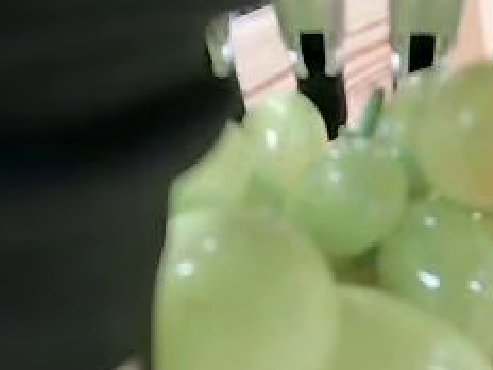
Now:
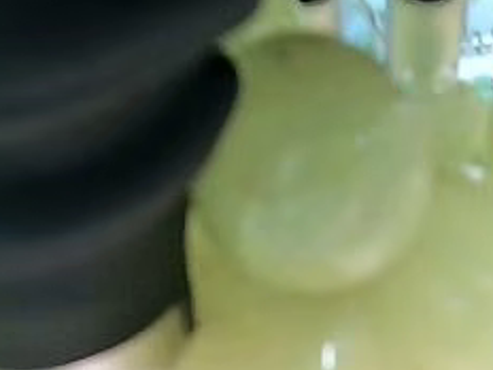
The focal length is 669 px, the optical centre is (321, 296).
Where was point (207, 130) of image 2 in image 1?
on the gripper
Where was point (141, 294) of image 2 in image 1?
on the gripper
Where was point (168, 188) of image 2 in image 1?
on the gripper
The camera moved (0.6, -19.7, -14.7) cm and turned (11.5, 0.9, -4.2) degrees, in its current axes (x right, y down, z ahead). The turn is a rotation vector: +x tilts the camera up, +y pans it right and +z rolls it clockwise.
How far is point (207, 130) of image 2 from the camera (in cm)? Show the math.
Match in image 1: it moves with the camera, so can't triangulate
Estimated depth ≈ 6.2 cm
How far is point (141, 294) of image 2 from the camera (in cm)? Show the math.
Match in image 1: it moves with the camera, so can't triangulate
Estimated depth ≈ 6.5 cm
